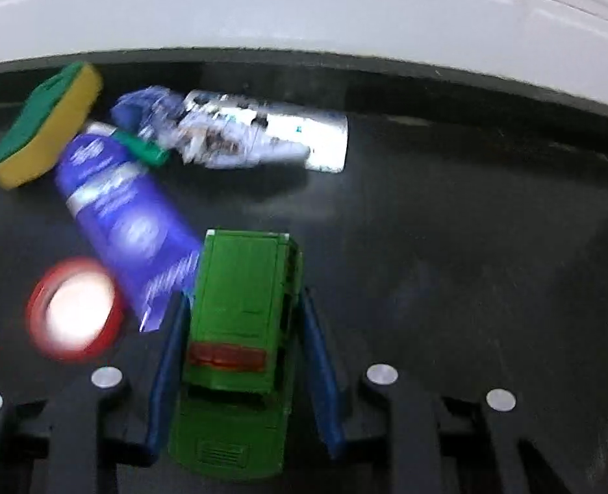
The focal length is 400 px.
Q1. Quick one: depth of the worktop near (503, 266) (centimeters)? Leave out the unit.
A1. 21.4

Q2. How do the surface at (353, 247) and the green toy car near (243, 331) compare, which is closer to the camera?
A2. green toy car near (243, 331)

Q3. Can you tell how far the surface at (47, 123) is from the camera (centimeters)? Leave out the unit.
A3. 20.8

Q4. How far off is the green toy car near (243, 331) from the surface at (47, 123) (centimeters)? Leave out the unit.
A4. 20.9

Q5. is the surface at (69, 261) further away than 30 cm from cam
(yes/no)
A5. No.

